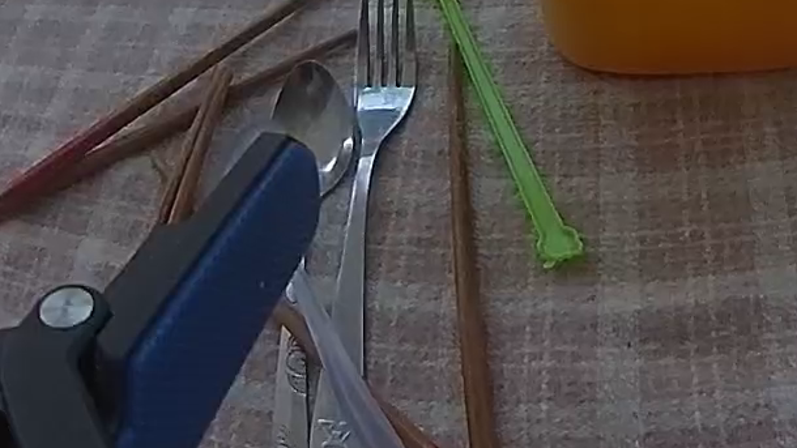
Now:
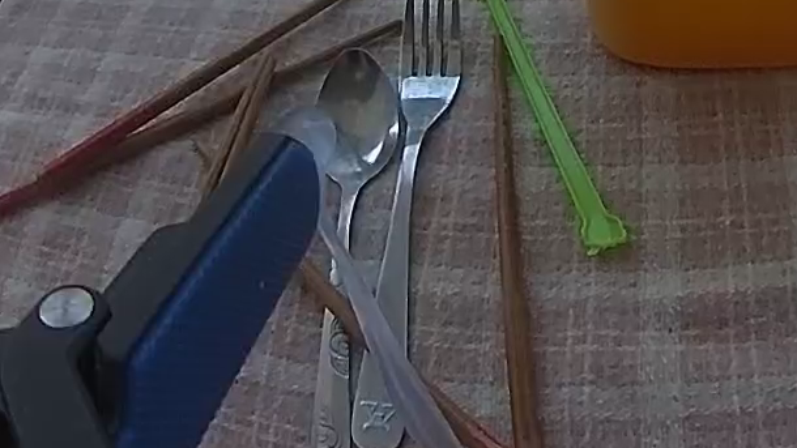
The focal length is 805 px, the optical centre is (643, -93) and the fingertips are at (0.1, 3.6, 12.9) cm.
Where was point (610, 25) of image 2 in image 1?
[564, 32]
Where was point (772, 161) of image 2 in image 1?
[734, 169]
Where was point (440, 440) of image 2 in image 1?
out of view
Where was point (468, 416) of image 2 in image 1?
[424, 435]
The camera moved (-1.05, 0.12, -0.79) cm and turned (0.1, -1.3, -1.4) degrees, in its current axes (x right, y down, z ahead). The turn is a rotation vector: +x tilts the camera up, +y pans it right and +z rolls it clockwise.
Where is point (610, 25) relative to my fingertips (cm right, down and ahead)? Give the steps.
In image 1: (564, 32)
Lens distortion: small
Corrected for the turn = (564, 32) rotated by (-0.1, 1.3, 1.4) degrees = (579, 31)
Shift in x = 579 - 610 = -31 px
Pixels from centre = 579 - 643 = -64 px
Depth = (focal length × move right - pixels from centre × move ahead) / shift = (805 × (-1.05) - (-64) × (-0.79)) / (-31) = (-845.25 - 50.56) / (-31) = -895.81 / (-31) = 28.9 cm
Right of the camera = (x - centre x) × depth / focal length = (610 - 643) × 28.9 / 805 = -1.2 cm
Down from the camera = (y - centre y) × depth / focal length = (25 - (-93)) × 28.9 / 805 = 4.2 cm
From the fingertips = (right, down, depth) - fingertips = (-1.2, 4.2, 28.9) - (0.1, 3.6, 12.9) = (-1.3, 0.6, 16.0) cm
If I closed now, would that point be between the fingertips? no
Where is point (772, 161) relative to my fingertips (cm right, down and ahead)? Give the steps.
In image 1: (734, 169)
Lens distortion: too large to triangulate
Depth ≈ 26.3 cm
Right of the camera ≈ 4.4 cm
Down from the camera ≈ 8.7 cm
From the fingertips = (right, down, depth) - fingertips = (4.4, 8.7, 26.3) - (0.1, 3.6, 12.9) = (4.3, 5.1, 13.4) cm
If I closed now, would that point be between the fingertips? no
